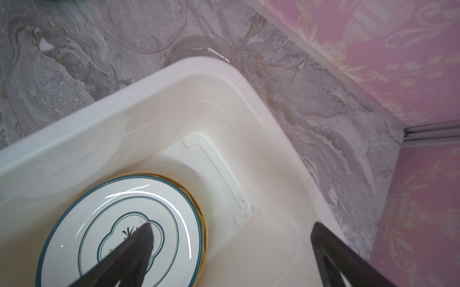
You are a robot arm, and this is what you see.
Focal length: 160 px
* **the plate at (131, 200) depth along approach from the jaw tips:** 9.1 cm
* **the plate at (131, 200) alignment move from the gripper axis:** left 12.9 cm, then down 7.1 cm
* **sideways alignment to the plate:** left 12.9 cm
